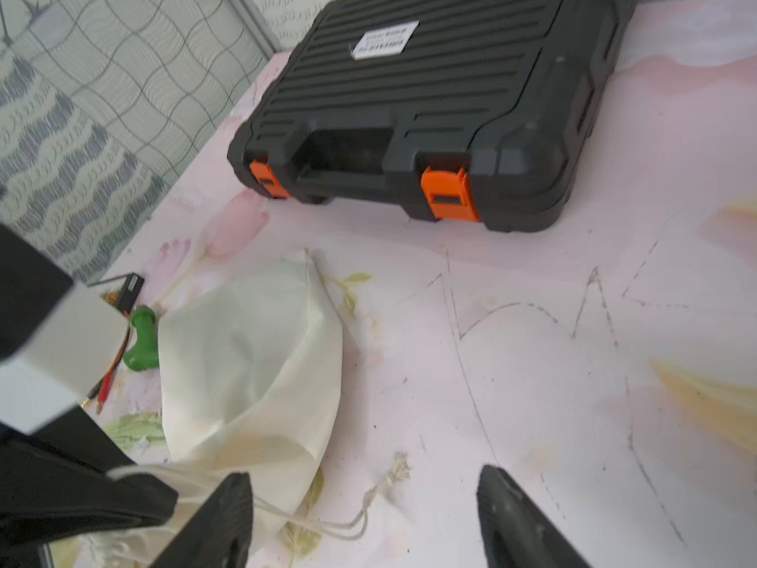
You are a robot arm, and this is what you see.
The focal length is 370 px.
Horizontal alignment with the black case at (485, 100) requires moving which way, left or right?
Right!
As viewed from the wrist camera, by how much is the black case at (485, 100) above or below the gripper's line?
Jog 3.1 in up.
